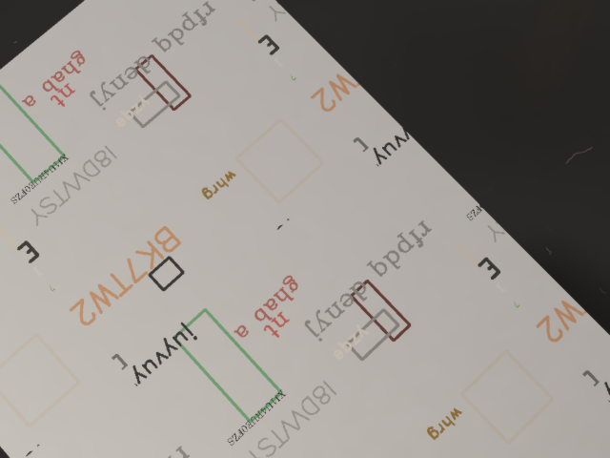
Measured from the camera, the spot at (570,177) is 0.431 m away.
The depth of the spot at (46,74) is 0.438 m.
The depth of the spot at (311,160) is 0.431 m.
The picture puts the spot at (117,112) at a depth of 0.434 m.
From the look of it, the spot at (355,397) is 0.409 m from the camera.
The segment joining the spot at (12,91) and the spot at (46,74) has a length of 0.016 m.
The range from the camera to the spot at (380,178) is 0.429 m.
